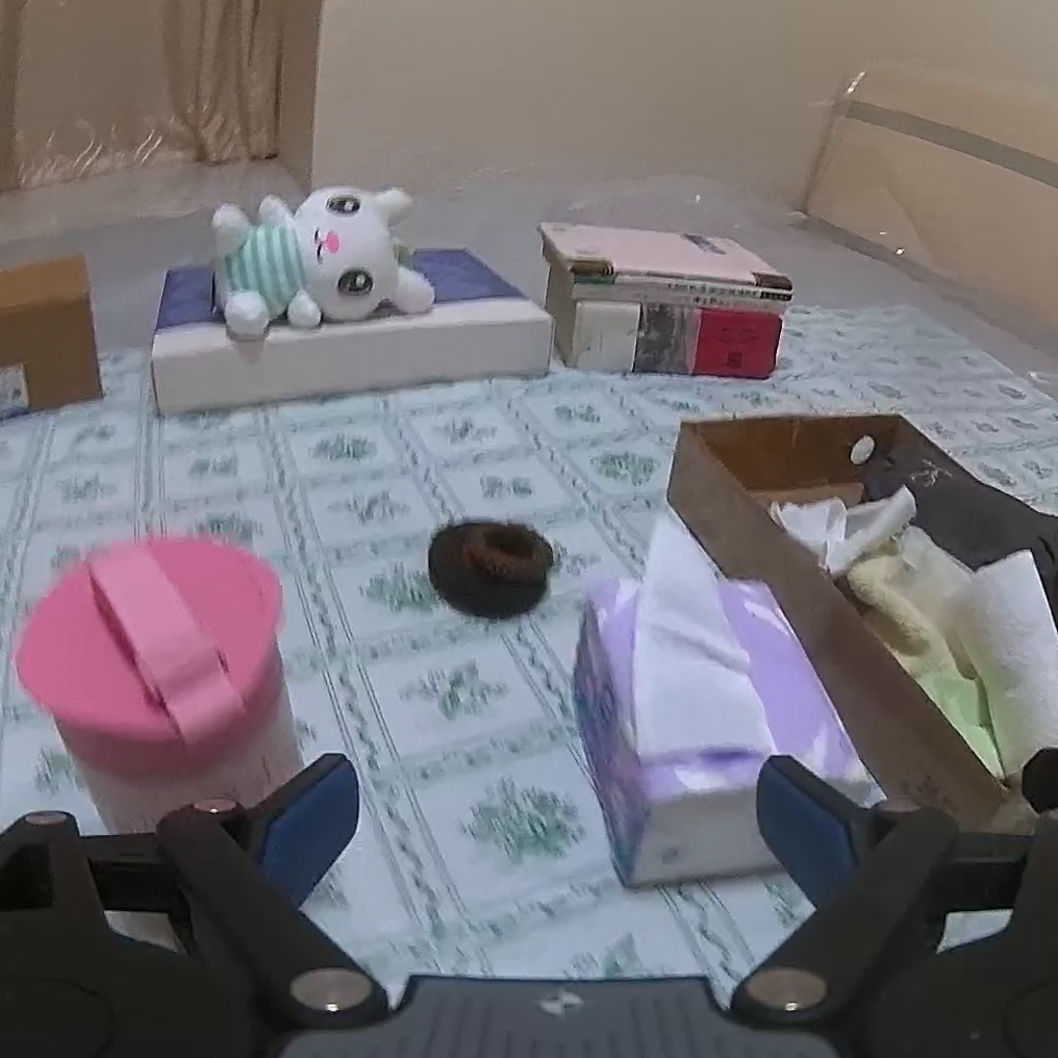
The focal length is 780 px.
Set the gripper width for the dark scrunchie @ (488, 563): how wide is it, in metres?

0.074

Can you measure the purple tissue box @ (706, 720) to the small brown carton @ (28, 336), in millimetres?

612

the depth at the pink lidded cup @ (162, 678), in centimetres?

19.2

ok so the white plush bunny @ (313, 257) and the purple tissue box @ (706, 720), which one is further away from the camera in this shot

white plush bunny

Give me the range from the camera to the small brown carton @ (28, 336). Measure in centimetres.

52.3

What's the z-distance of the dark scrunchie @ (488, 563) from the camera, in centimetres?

44.3

